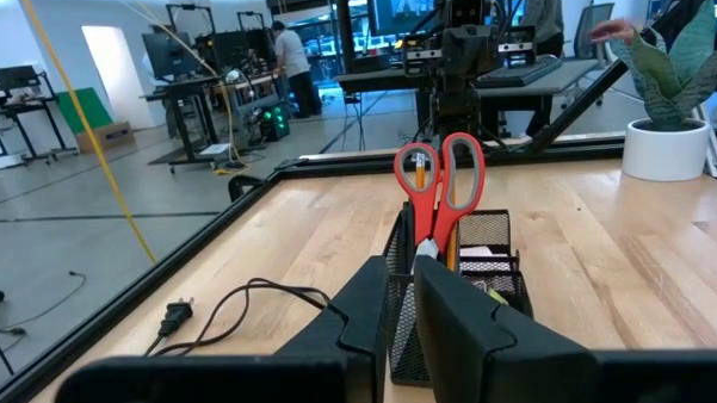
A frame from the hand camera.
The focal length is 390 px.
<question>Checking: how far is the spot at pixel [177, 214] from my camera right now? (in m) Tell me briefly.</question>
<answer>About 3.089 meters from the camera.</answer>
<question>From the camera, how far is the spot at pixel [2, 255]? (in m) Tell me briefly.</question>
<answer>Roughly 2.848 meters from the viewpoint.</answer>
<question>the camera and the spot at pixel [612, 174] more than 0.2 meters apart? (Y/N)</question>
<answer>Y</answer>
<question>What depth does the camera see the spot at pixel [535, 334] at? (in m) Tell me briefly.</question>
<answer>Around 0.061 meters.</answer>
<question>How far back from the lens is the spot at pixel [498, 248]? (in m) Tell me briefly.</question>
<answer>That's 0.439 meters.</answer>
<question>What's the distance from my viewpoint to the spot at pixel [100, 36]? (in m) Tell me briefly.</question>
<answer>5.088 meters.</answer>
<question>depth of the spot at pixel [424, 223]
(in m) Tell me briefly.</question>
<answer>The camera is 0.313 meters from the spot at pixel [424, 223].</answer>
